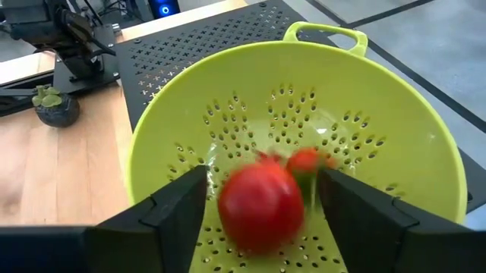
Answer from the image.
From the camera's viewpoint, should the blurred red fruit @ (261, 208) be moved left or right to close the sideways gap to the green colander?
Right.
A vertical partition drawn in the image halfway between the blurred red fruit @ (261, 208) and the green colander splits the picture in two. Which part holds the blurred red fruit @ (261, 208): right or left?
Left.
